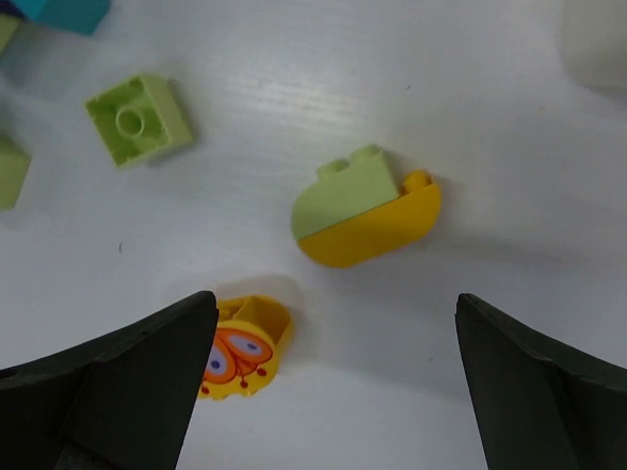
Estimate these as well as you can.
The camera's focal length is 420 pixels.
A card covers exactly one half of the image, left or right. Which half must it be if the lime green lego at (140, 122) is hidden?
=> left
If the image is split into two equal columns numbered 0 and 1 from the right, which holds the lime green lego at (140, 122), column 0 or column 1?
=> column 1
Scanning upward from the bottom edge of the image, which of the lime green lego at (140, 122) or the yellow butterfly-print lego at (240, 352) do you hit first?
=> the yellow butterfly-print lego
